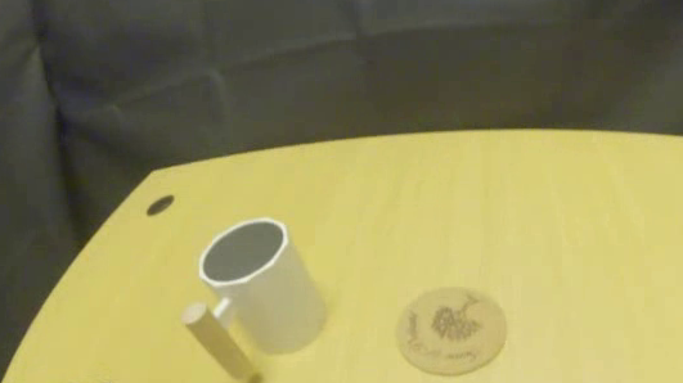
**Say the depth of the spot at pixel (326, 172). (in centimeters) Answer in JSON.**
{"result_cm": 58.8}

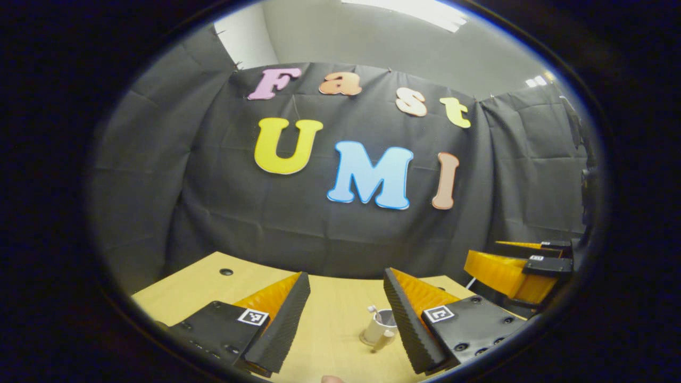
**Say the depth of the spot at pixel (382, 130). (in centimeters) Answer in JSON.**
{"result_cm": 66.5}

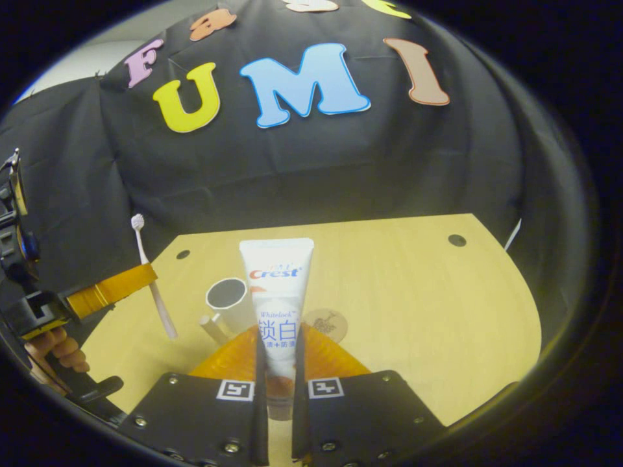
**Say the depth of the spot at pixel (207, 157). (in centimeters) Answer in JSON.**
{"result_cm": 64.0}

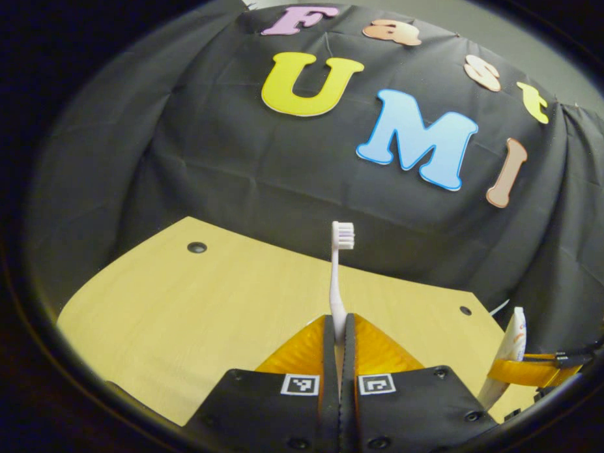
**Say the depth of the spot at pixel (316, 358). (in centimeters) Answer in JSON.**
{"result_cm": 8.1}

